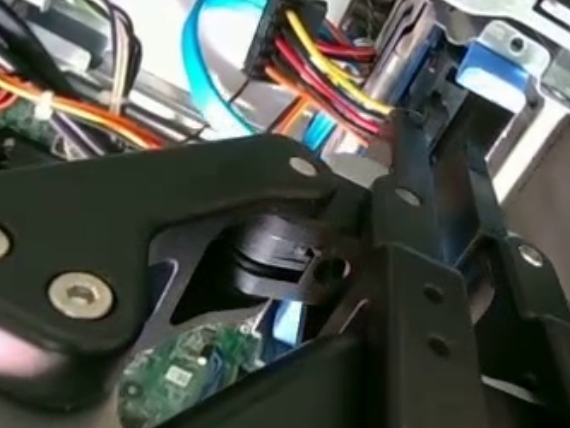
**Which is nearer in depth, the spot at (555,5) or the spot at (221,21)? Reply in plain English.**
The closer one is the spot at (555,5).

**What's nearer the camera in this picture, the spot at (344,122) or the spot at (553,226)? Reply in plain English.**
Going with the spot at (344,122).

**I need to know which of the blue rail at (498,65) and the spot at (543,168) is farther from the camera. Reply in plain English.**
The spot at (543,168) is deeper.

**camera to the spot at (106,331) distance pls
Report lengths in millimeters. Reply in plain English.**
About 71 mm.

